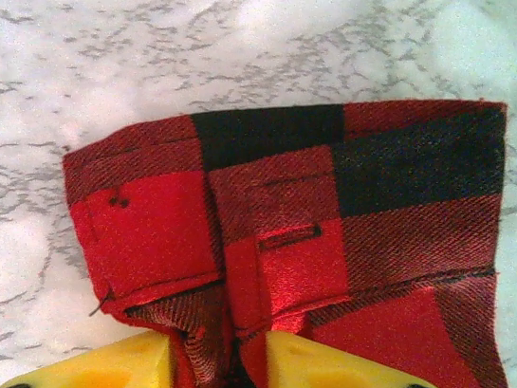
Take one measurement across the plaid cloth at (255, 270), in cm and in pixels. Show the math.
Actual size ≈ 9.9 cm
Endpoints: (91, 276), (494, 262)
Size in pixels = sqrt((494 - 91)^2 + (276 - 262)^2) = 403 px
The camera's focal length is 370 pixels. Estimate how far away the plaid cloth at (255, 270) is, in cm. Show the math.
Depth = focal length * actual size / size in pixels = 370 * 9.9 / 403 = 9.1 cm
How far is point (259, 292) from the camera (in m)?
0.086
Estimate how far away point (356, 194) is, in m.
0.086
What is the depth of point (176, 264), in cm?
8.2
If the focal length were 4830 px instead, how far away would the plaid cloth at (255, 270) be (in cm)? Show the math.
Depth = focal length * actual size / size in pixels = 4830 * 9.9 / 403 = 118.7 cm
